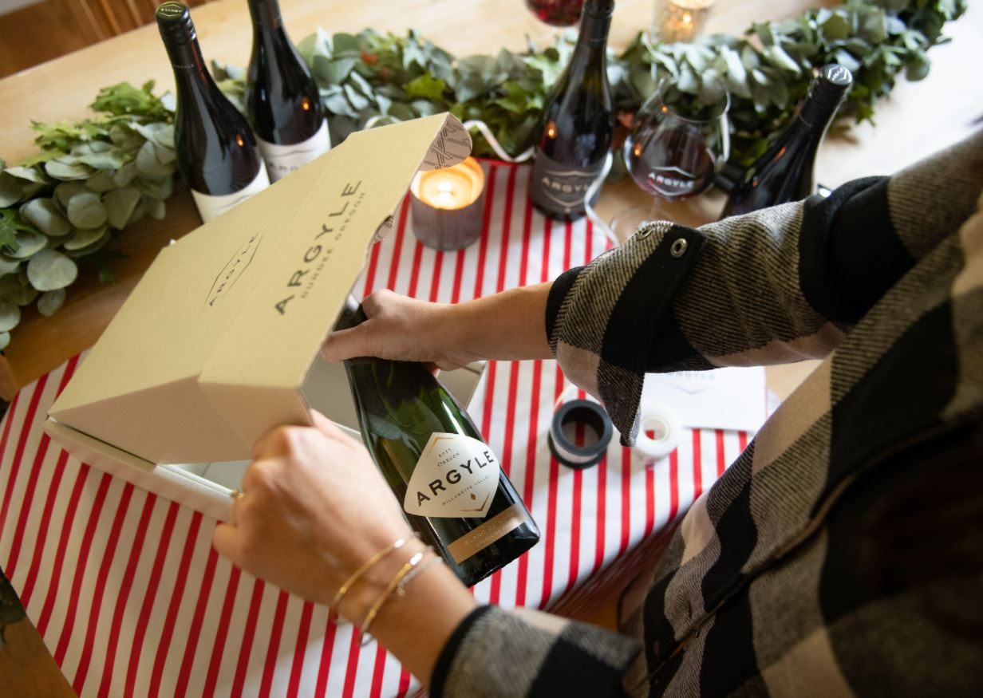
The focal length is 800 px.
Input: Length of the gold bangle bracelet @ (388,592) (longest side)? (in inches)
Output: About 2.6in.
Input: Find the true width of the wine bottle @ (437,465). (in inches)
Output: Roughly 3.0in.
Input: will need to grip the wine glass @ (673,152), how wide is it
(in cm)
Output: Around 9.4cm across.
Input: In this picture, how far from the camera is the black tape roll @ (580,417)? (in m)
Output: The depth is 0.708m.
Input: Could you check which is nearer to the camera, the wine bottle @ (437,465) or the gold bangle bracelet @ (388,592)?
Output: The gold bangle bracelet is nearer the lens.
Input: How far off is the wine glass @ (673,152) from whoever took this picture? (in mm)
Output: Roughly 777mm from the viewpoint.
